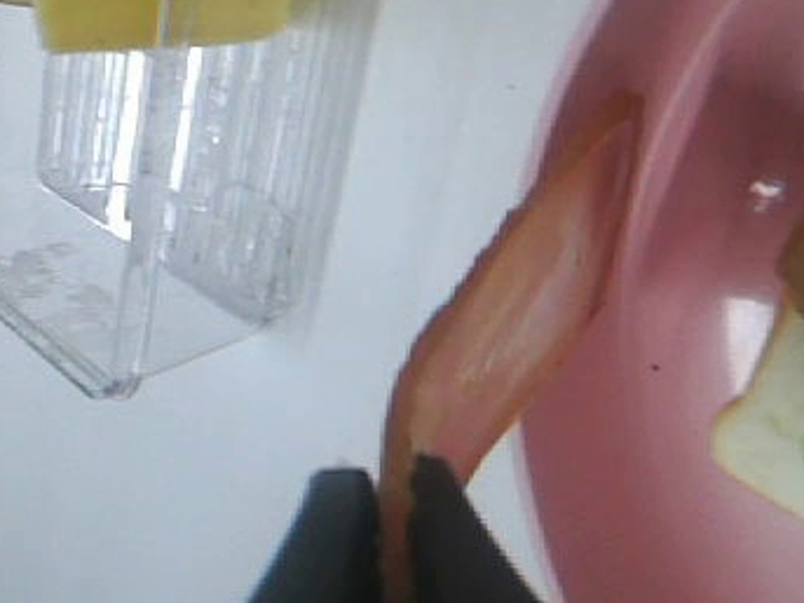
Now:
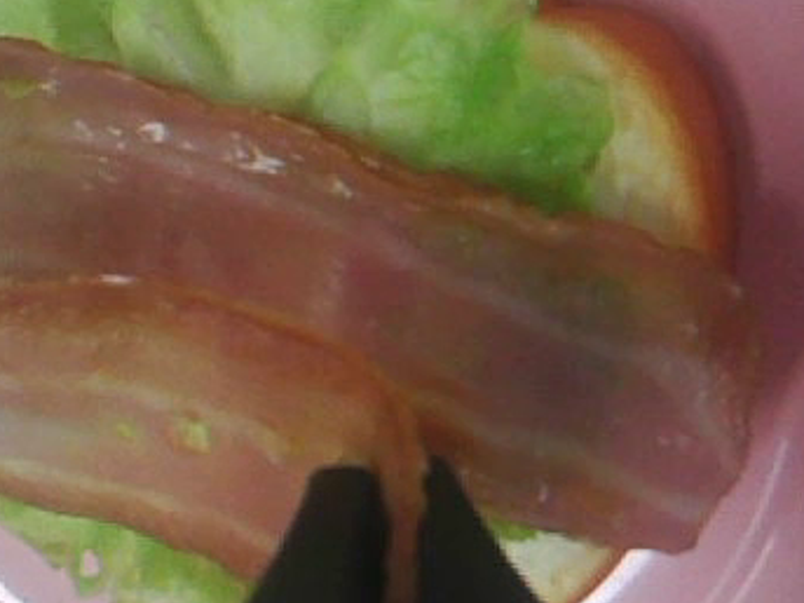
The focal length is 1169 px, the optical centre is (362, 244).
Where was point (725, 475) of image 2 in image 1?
out of view
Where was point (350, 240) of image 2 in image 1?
out of view
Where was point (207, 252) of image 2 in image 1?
out of view
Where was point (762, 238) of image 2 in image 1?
out of view
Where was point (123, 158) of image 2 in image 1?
out of view
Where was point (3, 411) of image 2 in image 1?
out of view
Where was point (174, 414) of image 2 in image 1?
out of view
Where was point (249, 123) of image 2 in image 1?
out of view
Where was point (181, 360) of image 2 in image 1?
out of view
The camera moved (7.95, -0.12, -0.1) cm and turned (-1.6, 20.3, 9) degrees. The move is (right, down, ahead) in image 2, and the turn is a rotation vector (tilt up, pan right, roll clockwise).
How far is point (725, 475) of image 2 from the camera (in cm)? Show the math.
Same point in image 1: out of view, so can't triangulate
Depth ≈ 13.9 cm
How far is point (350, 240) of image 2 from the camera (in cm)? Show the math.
Same point in image 1: out of view, so can't triangulate
Depth ≈ 13.7 cm
